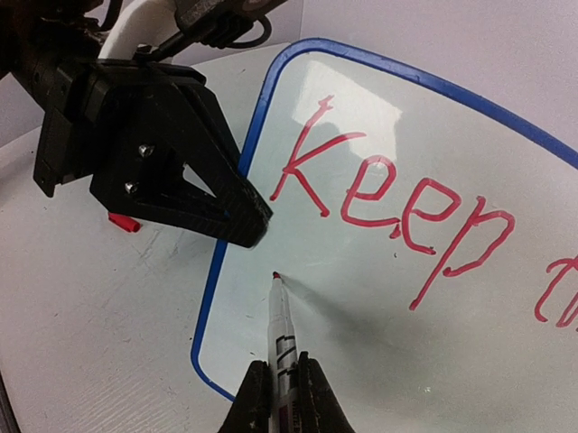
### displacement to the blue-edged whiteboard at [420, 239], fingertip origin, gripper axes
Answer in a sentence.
Seen from the gripper's frame, the fingertips reach the blue-edged whiteboard by moving 2.0 inches to the right, 1.3 inches up and 1.3 inches forward.

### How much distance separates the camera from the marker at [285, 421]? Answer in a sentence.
The estimated depth of the marker at [285, 421] from the camera is 2.7 inches.

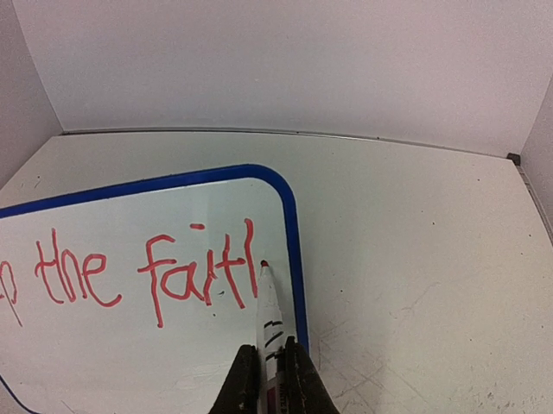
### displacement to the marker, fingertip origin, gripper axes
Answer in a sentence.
Seen from the gripper's frame, the fingertips reach the marker by moving 0.1 inches to the left, 0.4 inches up and 0.0 inches forward.

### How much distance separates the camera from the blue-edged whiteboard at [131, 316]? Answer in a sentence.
The estimated depth of the blue-edged whiteboard from the camera is 5.9 inches.

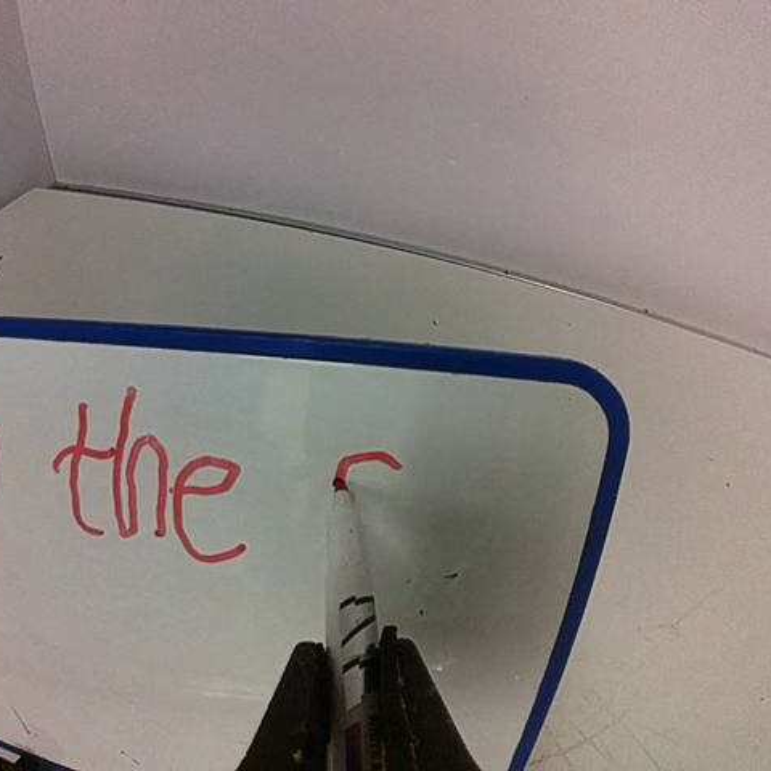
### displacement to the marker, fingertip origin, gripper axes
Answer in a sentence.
Seen from the gripper's frame, the fingertips reach the marker by moving 0.1 inches to the left, 0.4 inches up and 0.0 inches forward.

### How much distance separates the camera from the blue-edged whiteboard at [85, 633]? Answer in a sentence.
The estimated depth of the blue-edged whiteboard from the camera is 6.6 inches.

